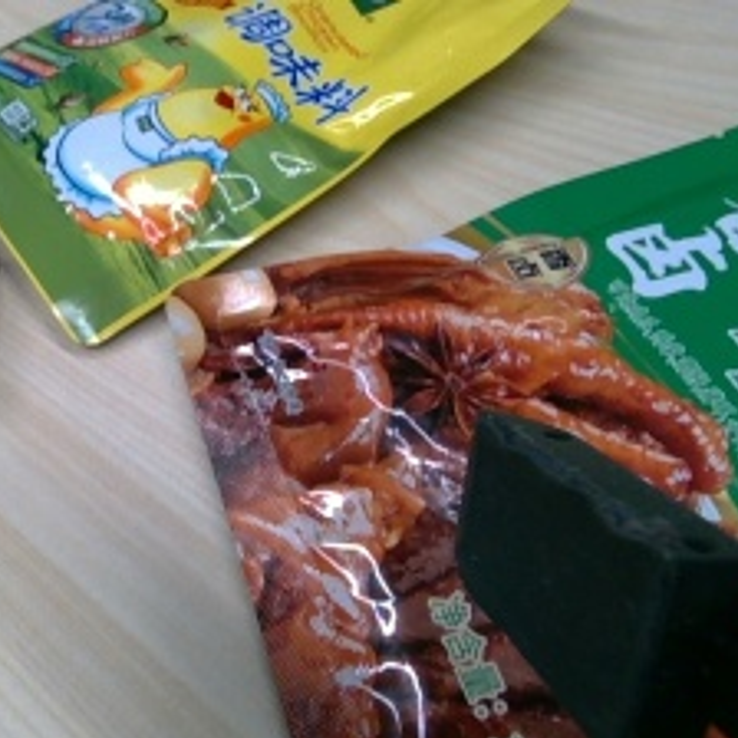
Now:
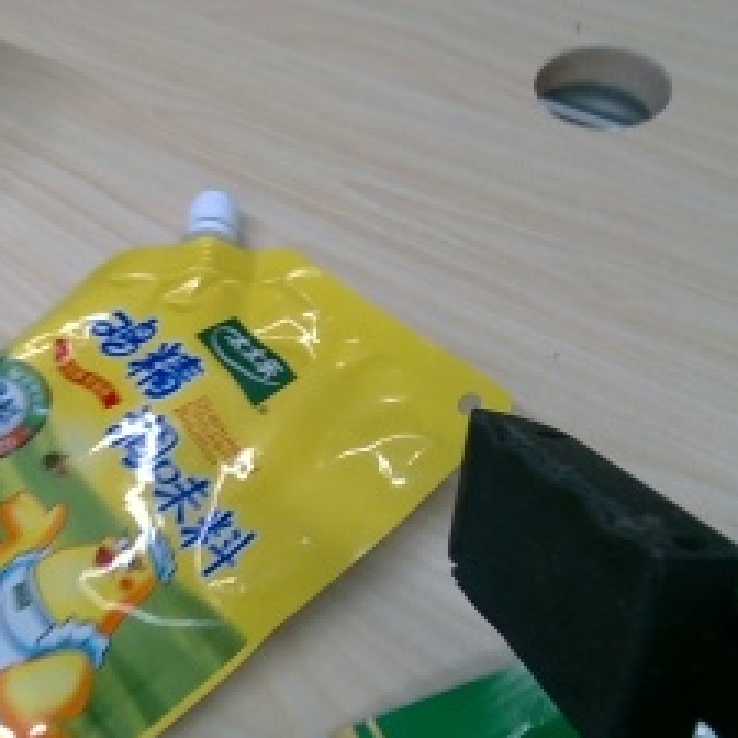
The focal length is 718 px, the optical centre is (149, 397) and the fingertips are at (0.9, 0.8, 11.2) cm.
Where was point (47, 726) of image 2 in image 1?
[170, 215]
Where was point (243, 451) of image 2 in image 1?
[352, 45]
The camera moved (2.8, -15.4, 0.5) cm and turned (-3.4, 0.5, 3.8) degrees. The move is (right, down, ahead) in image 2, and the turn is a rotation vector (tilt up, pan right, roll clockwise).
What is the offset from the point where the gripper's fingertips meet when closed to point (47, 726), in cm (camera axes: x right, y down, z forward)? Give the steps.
Same point in image 1: (170, 215)
Lens distortion: small
With the camera's turn undone = (170, 215) rotated by (3.4, -0.5, -3.8) degrees = (150, 168)
Disparity in y = 168 - 726 = -558 px
Pixels from centre = 168 - 397 = -229 px
Depth = (focal length * move down - pixels from centre * move ahead) / disparity = (718 * (-15.4) - (-229) * 0.5) / (-558) = (-11057.2 - (-114.5)) / (-558) = -10942.7 / (-558) = 19.6 cm
Right of the camera = (x - centre x) * depth / focal length = (47 - 149) * 19.6 / 718 = -2.8 cm
Down from the camera = (y - centre y) * depth / focal length = (726 - 397) * 19.6 / 718 = 9.0 cm
Offset = (right, down, depth) - fingertips = (-2.8, 9.0, 19.6) - (0.9, 0.8, 11.2) = (-3.7, 8.2, 8.4) cm
Is that point where the fingertips would close? no
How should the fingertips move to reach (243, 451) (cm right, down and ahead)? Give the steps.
Same point in image 1: (352, 45)
Lens distortion: small
With the camera's turn undone = (352, 45) rotated by (3.4, -0.5, -3.8) degrees = (326, -22)
Disparity in y = -22 - 451 = -473 px
Pixels from centre = -22 - 397 = -419 px
Depth = (focal length * move down - pixels from centre * move ahead) / disparity = (718 * (-15.4) - (-419) * 0.5) / (-473) = (-11057.2 - (-209.5)) / (-473) = -10847.7 / (-473) = 22.9 cm
Right of the camera = (x - centre x) * depth / focal length = (243 - 149) * 22.9 / 718 = 3.0 cm
Down from the camera = (y - centre y) * depth / focal length = (451 - 397) * 22.9 / 718 = 1.7 cm
Offset = (right, down, depth) - fingertips = (3.0, 1.7, 22.9) - (0.9, 0.8, 11.2) = (2.1, 0.9, 11.7) cm
Is that point where the fingertips would close? no
